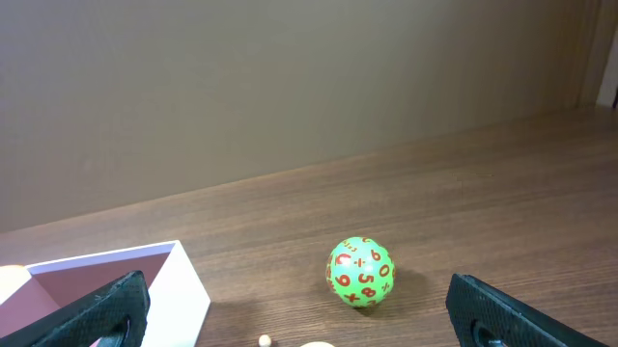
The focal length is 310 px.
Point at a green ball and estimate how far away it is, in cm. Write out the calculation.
Position in the image: (361, 265)
Opposite edges: (336, 247), (385, 296)
Size in pixels = sqrt((385 - 336)**2 + (296 - 247)**2) = 69 px
True size ~ 6.1 cm
Depth = focal length * true size / size in pixels = 310 * 6.1 / 69 = 27.4 cm
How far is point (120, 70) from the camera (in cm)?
54.9
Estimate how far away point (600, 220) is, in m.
0.34
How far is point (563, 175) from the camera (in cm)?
42.2
